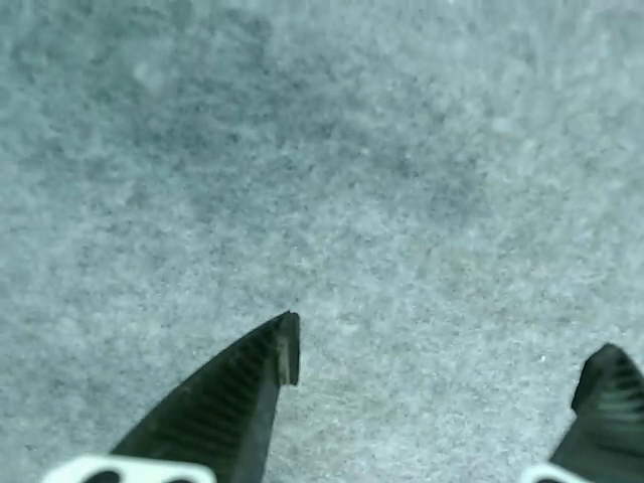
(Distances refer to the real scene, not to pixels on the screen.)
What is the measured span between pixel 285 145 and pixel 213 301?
0.058 m

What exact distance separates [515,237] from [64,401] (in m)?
0.169

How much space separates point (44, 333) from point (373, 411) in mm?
119

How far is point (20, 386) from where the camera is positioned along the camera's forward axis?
16.4 cm

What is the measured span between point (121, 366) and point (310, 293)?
7.3 cm

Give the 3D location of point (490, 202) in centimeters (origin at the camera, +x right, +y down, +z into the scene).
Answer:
(4.9, -1.2, 14.4)

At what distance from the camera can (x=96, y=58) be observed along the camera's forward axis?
13.0 cm

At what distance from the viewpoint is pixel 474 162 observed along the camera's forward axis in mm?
140

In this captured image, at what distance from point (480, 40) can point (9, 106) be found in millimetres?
139

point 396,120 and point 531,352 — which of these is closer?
point 396,120

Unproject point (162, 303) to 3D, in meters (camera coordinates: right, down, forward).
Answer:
(-0.058, 0.021, 0.154)

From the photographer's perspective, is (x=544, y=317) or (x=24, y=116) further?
(x=544, y=317)

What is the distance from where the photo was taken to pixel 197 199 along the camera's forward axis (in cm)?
14.3

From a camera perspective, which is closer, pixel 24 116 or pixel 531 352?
pixel 24 116

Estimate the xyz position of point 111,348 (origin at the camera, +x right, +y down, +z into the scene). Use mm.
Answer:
(-78, 37, 159)

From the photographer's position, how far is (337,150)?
138mm

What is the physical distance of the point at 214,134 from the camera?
0.449 feet

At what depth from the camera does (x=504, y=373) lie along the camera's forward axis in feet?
0.543

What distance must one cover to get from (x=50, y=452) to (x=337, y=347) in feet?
0.388

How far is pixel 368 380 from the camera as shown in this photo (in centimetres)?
16.4

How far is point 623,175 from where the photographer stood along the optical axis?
0.143 metres
